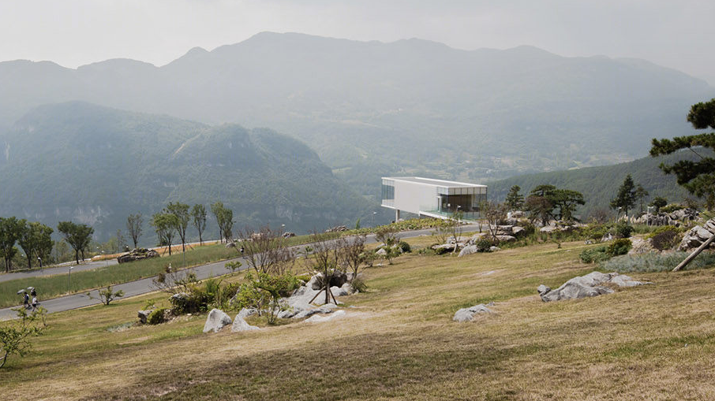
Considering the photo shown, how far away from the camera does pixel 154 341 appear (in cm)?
1980

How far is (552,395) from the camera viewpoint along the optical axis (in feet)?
31.4

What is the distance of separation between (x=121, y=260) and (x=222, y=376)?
65.8 metres

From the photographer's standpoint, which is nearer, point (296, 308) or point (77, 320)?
point (296, 308)

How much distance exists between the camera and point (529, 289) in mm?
22208

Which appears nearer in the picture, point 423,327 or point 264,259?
point 423,327

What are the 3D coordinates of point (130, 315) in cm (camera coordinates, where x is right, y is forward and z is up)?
(-1408, 3137, -719)

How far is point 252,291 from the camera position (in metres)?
23.8

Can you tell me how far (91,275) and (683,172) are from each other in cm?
5561

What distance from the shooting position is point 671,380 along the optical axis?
9.57 meters

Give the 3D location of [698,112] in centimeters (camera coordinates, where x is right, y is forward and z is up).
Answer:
(1048, 1992, 287)

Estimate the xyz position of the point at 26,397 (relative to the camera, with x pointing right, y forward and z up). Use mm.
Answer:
(-7741, 11465, -4664)

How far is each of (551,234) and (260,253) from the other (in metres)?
25.0

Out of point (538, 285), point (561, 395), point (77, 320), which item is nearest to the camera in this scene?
point (561, 395)

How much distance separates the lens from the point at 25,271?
66.2m

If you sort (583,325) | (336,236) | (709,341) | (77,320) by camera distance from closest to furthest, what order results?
1. (709,341)
2. (583,325)
3. (77,320)
4. (336,236)

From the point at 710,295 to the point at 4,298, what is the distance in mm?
50698

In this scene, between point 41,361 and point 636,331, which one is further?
point 41,361

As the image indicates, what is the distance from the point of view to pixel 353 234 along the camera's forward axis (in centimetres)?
6451

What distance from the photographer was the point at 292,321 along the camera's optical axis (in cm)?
2188

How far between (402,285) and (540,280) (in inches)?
332

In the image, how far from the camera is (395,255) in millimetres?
48403

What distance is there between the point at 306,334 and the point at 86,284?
43.9 metres
